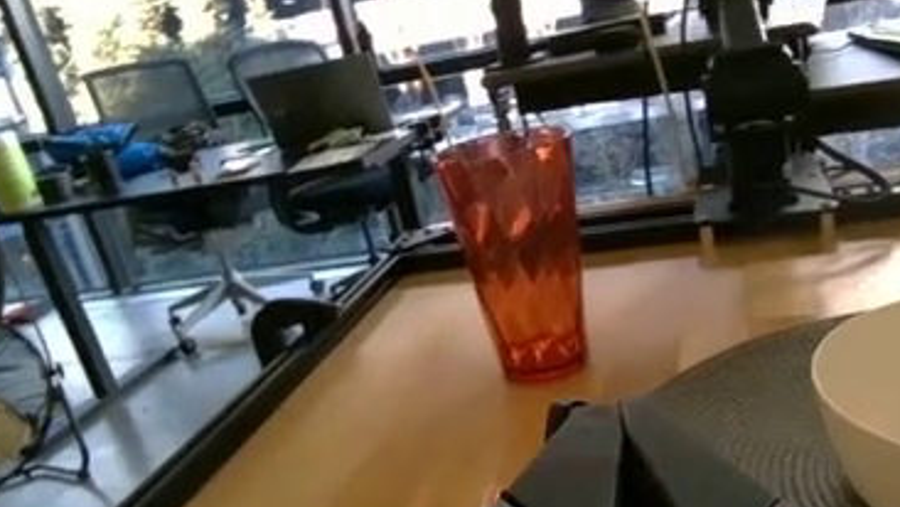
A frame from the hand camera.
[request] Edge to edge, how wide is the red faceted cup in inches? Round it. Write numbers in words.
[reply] three inches
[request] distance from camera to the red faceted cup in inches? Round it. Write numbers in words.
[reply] nineteen inches
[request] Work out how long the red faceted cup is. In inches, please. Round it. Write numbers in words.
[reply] six inches
